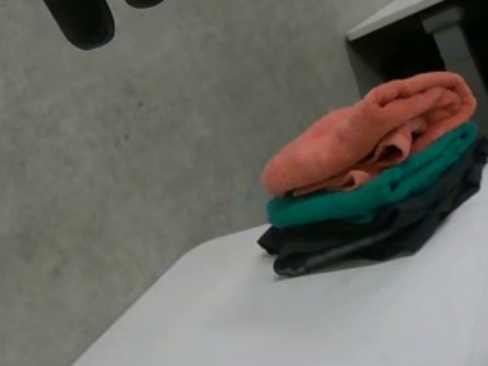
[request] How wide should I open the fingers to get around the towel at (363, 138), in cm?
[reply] 7.2
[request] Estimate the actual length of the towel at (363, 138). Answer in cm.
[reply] 25.1
